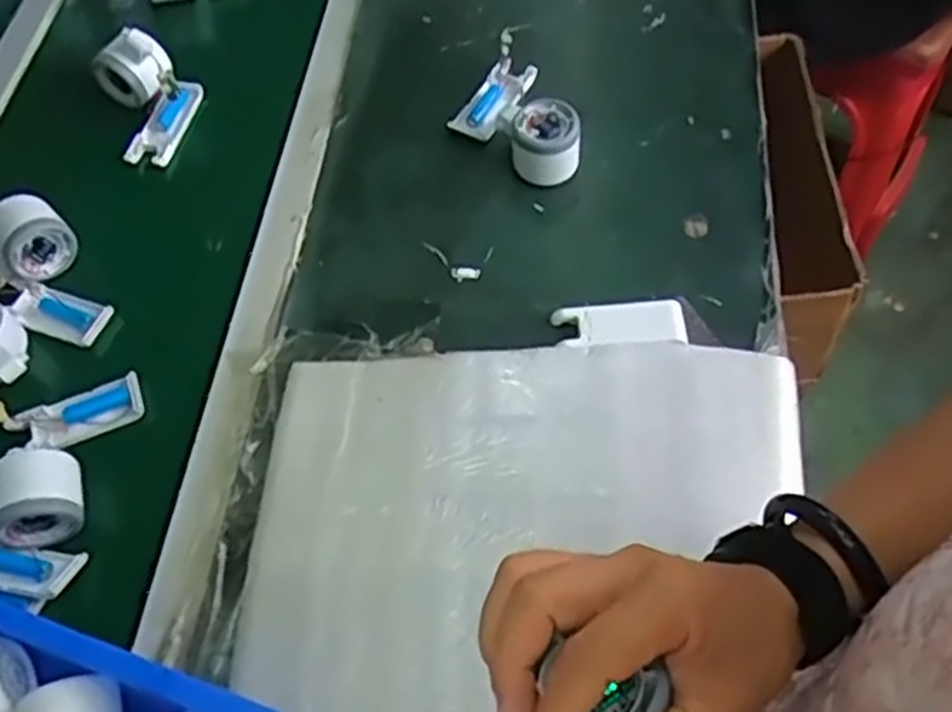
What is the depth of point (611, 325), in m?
0.666
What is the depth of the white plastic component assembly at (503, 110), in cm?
77.2
